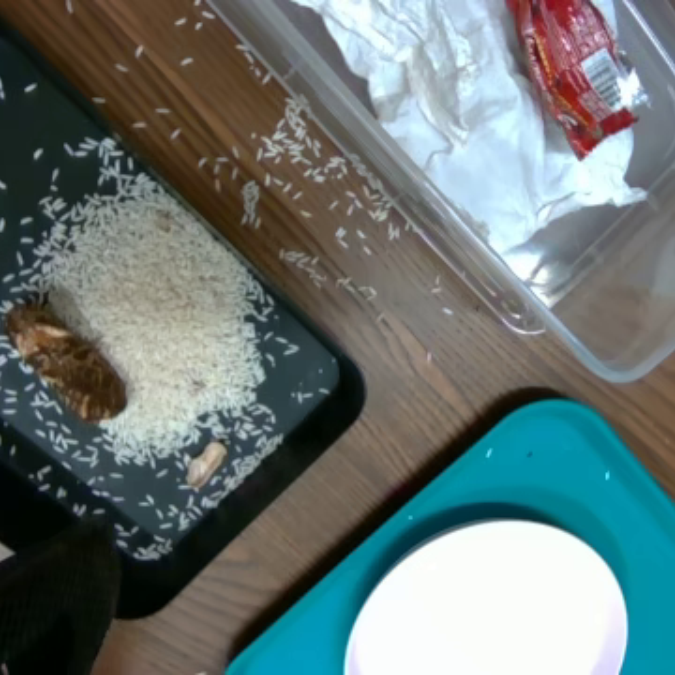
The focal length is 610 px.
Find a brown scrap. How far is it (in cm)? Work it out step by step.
Position in the image: (70, 357)
Edge pixels: (15, 304), (116, 415)
Size in pixels = √((116 - 15)² + (415 - 304)²) = 150 px
Real size ≈ 7.4 cm
Depth = focal length × real size / size in pixels = 610 × 7.4 / 150 = 30.1 cm
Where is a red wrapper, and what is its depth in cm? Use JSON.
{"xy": [576, 70], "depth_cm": 31.2}
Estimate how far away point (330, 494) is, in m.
0.36
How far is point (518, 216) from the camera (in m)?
0.33
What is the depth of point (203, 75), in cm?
30.5
